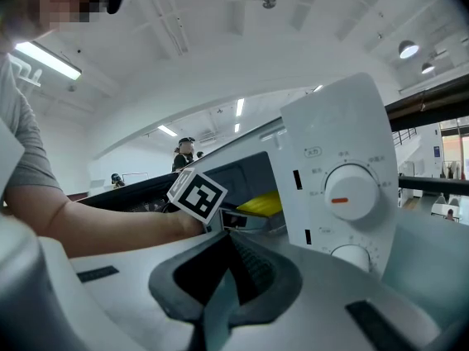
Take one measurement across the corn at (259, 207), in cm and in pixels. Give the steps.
Physical span ≈ 4.4 cm
Edge pixels: (256, 198), (263, 217)
Apparent span = √((263 − 256)² + (217 − 198)²) = 20 px
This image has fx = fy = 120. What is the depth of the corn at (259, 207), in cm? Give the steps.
Distance = focal length × physical span ÷ apparent span = 120 × 4.4 ÷ 20 = 26.4 cm
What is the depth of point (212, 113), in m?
3.870
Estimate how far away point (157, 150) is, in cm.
468.4
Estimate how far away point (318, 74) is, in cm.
186.1
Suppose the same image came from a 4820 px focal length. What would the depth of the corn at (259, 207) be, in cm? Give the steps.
Distance = focal length × physical span ÷ apparent span = 4820 × 4.4 ÷ 20 = 1060.4 cm
